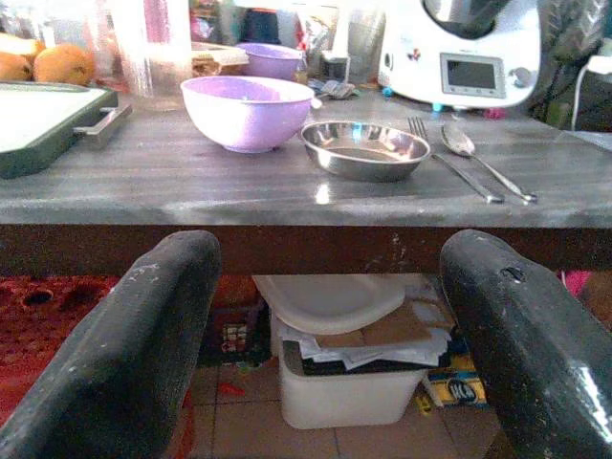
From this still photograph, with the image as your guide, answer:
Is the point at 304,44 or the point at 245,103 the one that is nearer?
the point at 245,103

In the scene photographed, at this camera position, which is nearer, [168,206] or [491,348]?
[491,348]

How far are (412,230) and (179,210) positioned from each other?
0.196 meters

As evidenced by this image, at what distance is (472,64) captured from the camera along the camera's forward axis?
70.3 centimetres

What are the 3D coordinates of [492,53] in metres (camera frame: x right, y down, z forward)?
(0.334, -0.326, 0.714)

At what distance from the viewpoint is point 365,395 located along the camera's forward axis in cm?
82.8

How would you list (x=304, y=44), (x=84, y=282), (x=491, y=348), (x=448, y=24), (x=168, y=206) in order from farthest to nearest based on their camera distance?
(x=304, y=44) → (x=448, y=24) → (x=84, y=282) → (x=168, y=206) → (x=491, y=348)

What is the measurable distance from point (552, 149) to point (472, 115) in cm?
18.4

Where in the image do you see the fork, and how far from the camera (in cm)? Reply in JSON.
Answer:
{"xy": [468, 176], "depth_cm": 41.7}

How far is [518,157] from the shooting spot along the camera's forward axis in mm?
503

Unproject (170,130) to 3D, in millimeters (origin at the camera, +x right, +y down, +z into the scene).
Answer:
(-169, -119, 463)

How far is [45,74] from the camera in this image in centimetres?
54.9

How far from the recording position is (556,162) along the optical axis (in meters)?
0.503

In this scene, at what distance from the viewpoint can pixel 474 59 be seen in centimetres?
70.5

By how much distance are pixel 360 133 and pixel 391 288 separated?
1.719ft

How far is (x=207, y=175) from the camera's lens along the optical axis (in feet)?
1.181

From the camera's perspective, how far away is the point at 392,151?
16.80 inches
